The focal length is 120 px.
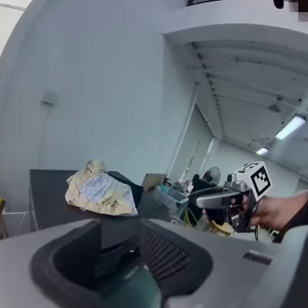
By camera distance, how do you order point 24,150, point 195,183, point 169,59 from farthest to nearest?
point 195,183 → point 169,59 → point 24,150

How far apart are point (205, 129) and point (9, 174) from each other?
14.871ft

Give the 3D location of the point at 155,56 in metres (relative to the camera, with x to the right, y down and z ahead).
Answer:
(0.067, -1.048, 1.153)

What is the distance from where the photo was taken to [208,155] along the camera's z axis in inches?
210.04

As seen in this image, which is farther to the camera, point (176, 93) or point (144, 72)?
point (176, 93)

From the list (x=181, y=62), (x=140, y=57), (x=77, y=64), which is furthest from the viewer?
(x=181, y=62)

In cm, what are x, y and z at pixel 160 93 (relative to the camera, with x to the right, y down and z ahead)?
(9.4, -71.4, 140.7)

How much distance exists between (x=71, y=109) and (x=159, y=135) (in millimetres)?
1155

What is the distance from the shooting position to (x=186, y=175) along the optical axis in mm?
4099

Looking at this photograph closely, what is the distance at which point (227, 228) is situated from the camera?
2183mm

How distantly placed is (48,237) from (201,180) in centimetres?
308.9

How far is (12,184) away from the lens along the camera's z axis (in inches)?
17.90

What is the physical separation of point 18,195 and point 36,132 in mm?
501

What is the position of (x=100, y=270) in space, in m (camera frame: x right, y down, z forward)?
(-0.133, 0.345, 0.246)

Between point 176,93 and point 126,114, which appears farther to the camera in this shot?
point 176,93

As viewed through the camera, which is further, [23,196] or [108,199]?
[23,196]

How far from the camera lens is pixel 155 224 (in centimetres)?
9.5

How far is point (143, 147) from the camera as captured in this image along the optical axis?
4.856ft

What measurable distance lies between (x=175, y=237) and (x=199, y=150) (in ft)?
14.331

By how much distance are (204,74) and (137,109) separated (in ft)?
5.638

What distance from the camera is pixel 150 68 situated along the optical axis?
3.790 feet

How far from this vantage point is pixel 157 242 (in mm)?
80

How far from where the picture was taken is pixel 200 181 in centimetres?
284.8
